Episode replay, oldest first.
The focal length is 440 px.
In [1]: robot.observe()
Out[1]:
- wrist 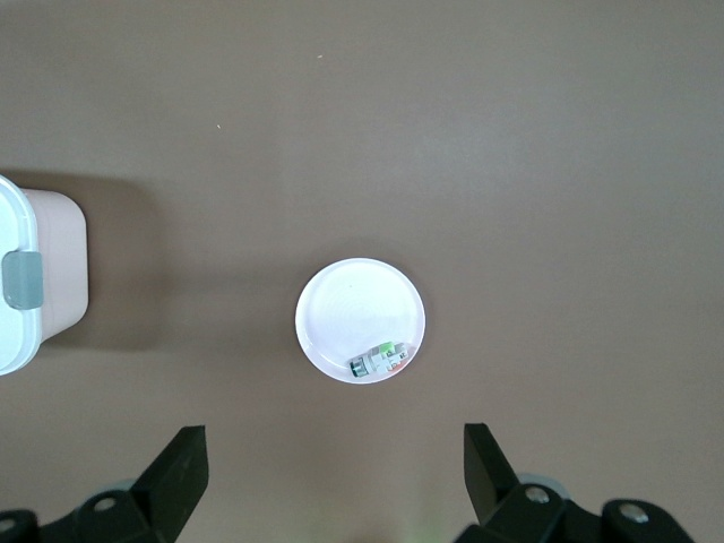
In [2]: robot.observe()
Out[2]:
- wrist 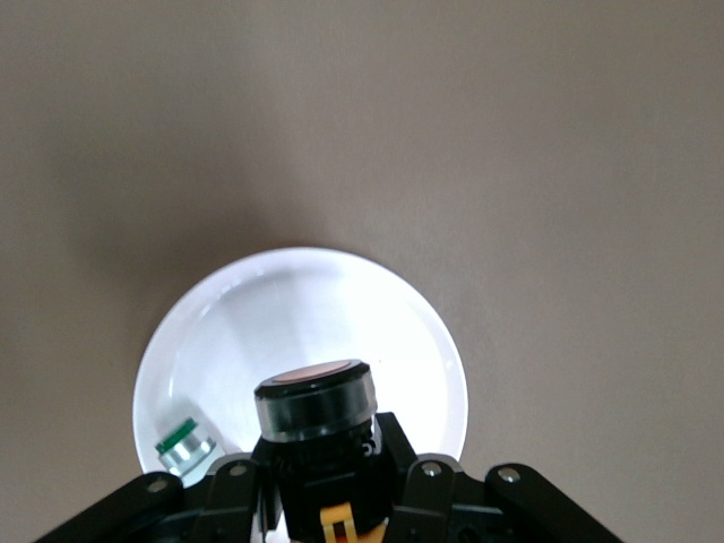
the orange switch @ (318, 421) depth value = 113 millimetres
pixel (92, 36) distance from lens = 236 millimetres
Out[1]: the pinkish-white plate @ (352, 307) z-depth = 632 millimetres
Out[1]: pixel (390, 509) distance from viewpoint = 689 millimetres
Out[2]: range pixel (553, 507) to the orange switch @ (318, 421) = 58 millimetres
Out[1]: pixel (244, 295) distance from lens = 640 millimetres
